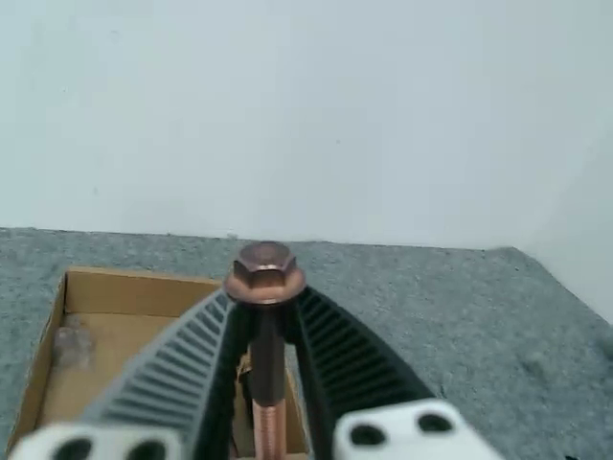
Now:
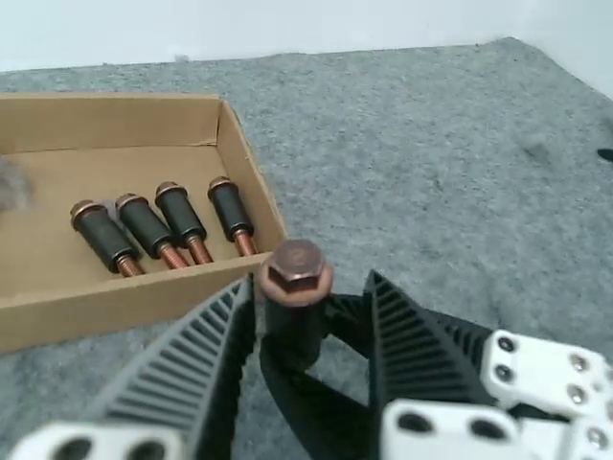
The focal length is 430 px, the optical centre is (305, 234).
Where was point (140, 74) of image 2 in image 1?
[196, 246]
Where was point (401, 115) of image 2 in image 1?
[413, 312]
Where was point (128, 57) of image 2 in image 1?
[190, 232]
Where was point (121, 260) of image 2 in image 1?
hidden
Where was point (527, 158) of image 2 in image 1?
[525, 372]
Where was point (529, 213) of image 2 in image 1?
[526, 432]
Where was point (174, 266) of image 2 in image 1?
hidden
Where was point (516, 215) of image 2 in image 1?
[513, 432]
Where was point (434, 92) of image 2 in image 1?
[443, 293]
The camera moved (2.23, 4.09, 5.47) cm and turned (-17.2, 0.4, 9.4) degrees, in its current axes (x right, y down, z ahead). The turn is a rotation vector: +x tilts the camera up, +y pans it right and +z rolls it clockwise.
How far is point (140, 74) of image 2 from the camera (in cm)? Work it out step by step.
Same point in image 1: (196, 246)
Lens distortion: small
Corrected for the turn = (196, 246) rotated by (17.2, -0.4, -9.4) degrees = (182, 133)
Shift in y = 133 - 74 = 59 px
Pixels from centre = 133 - 234 = -101 px
Depth = (focal length * move down - pixels from centre * move ahead) / shift = (430 * 4.09 - (-101) * 5.47) / 59 = (1758.7 - (-552.47)) / 59 = 2311.17 / 59 = 39.2 cm
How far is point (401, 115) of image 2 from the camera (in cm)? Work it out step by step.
Same point in image 1: (413, 312)
Lens distortion: small
Corrected for the turn = (413, 312) rotated by (17.2, -0.4, -9.4) degrees = (410, 164)
Shift in y = 164 - 115 = 49 px
Pixels from centre = 164 - 234 = -70 px
Depth = (focal length * move down - pixels from centre * move ahead) / shift = (430 * 4.09 - (-70) * 5.47) / 49 = (1758.7 - (-382.9)) / 49 = 2141.6 / 49 = 43.7 cm
